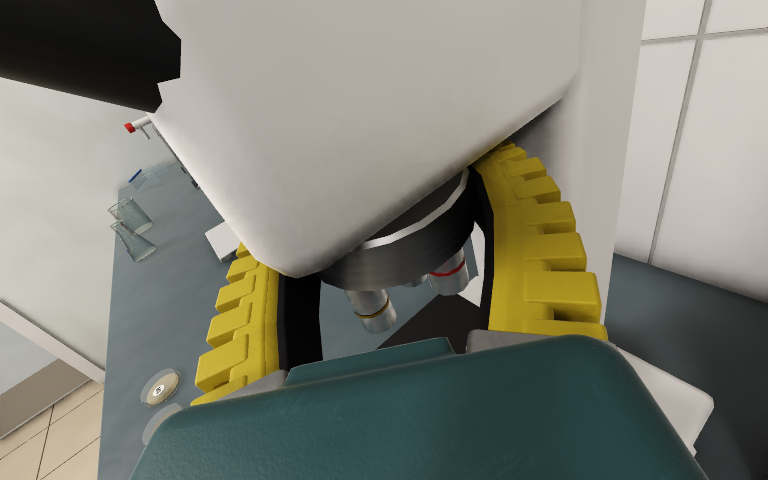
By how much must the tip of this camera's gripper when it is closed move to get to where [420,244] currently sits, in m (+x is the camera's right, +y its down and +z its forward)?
(0.009, 0.015, -0.042)

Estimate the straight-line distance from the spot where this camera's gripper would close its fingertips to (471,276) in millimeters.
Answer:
350

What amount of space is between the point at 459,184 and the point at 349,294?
0.059 meters

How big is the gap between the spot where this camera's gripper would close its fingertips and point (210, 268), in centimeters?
68.6

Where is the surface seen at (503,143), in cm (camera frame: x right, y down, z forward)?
(4.3, -3.5, 11.9)

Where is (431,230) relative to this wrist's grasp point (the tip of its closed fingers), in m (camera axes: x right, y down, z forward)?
(0.013, 0.011, -0.043)

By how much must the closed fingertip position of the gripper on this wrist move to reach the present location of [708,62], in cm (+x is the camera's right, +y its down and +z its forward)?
(25.2, -12.5, 11.8)

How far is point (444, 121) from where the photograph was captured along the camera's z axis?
0.275 ft

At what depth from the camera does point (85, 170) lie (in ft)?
4.893

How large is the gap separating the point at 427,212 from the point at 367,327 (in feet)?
0.219

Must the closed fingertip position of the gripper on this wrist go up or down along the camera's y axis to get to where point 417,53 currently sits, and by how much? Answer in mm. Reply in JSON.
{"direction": "up", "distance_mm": 27}

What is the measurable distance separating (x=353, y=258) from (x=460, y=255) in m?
0.045

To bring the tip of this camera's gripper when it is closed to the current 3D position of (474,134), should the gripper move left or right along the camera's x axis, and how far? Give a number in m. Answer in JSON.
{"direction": "right", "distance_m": 0.024}

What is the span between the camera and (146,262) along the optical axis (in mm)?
835

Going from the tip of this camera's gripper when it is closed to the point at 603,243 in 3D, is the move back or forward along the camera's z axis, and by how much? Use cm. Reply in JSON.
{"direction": "forward", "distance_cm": 4.0}

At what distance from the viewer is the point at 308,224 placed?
2.79 inches

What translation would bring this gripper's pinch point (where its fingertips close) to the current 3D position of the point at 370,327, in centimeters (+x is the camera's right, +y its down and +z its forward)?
(-0.7, 5.1, 0.1)

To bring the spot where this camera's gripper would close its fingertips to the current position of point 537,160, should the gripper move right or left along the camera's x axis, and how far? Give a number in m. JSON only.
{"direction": "right", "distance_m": 0.046}

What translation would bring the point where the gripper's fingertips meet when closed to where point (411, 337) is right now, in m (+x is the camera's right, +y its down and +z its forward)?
(0.020, 0.090, 0.117)

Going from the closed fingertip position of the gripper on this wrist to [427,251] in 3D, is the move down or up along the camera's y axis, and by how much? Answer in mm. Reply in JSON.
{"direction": "down", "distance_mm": 18}
